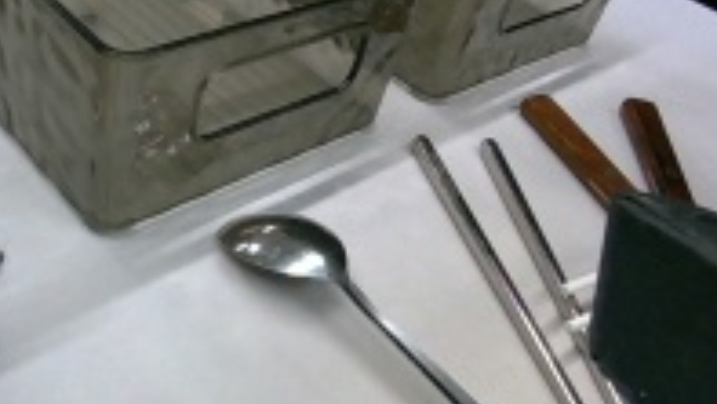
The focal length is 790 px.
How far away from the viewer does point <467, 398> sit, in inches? 10.0 inches
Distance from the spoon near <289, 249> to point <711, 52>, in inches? 13.8 inches
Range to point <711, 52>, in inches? 20.2 inches
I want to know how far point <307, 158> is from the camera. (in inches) 13.1 inches
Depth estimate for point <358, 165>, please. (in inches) 13.4 inches
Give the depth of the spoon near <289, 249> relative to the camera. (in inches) 11.0 inches
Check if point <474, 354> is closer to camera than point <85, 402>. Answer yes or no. no
